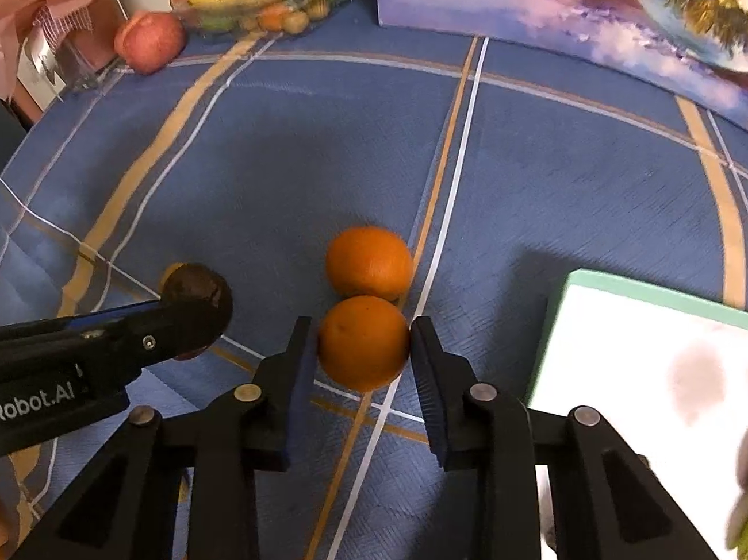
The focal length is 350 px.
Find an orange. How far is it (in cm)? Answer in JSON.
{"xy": [369, 259], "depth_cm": 14.5}
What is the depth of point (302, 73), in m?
0.263
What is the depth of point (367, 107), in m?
0.230
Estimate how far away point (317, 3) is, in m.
0.292
